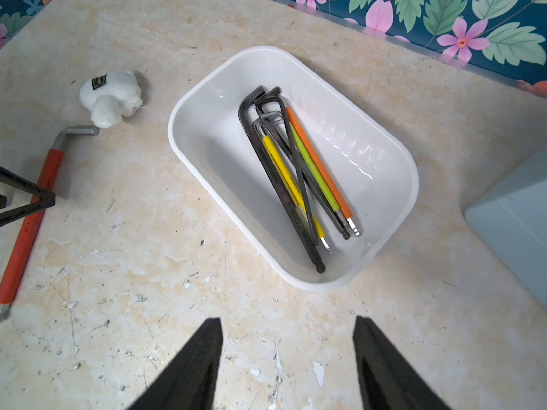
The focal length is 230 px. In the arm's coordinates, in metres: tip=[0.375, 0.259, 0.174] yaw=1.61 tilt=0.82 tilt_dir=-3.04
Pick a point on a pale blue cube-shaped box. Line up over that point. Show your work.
Pale blue cube-shaped box: pixel (533, 218)
Spot straight below the gripper: (286, 307)
Gap right in the image: about 0.208 m
Gap up in the image: about 0.071 m
Image right, in the arm's axes = (cos(yaw), sin(yaw)) = (cos(1.61), sin(1.61)) = (-0.039, 0.999)
Image up, in the arm's axes = (-sin(yaw), cos(yaw)) = (-0.999, -0.039)
Move = gap right * image right + gap up * image up = 0.208 * (-0.039, 0.999) + 0.071 * (-0.999, -0.039) = (-0.079, 0.205) m
Target = tip + move = (0.375, 0.259) + (-0.079, 0.205) = (0.296, 0.464) m
Length of the move = sqrt((-0.079)^2 + 0.205^2) = 0.220 m
Lined up before the move (within 0.02 m)? 0.220 >= 0.02, so no
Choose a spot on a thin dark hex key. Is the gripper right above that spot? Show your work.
Thin dark hex key: pixel (264, 158)
Spot straight below the gripper: (286, 307)
Gap right in the image: about -0.026 m
Gap up in the image: about 0.158 m
Image right, in the arm's axes = (cos(yaw), sin(yaw)) = (cos(1.61), sin(1.61)) = (-0.039, 0.999)
Image up, in the arm's axes = (-sin(yaw), cos(yaw)) = (-0.999, -0.039)
Move = gap right * image right + gap up * image up = -0.026 * (-0.039, 0.999) + 0.158 * (-0.999, -0.039) = (-0.157, -0.032) m
Target = tip + move = (0.375, 0.259) + (-0.157, -0.032) = (0.218, 0.227) m
Length of the move = sqrt((-0.157)^2 + (-0.032)^2) = 0.160 m
Lined up (within 0.02 m)? 0.160 >= 0.02, so no
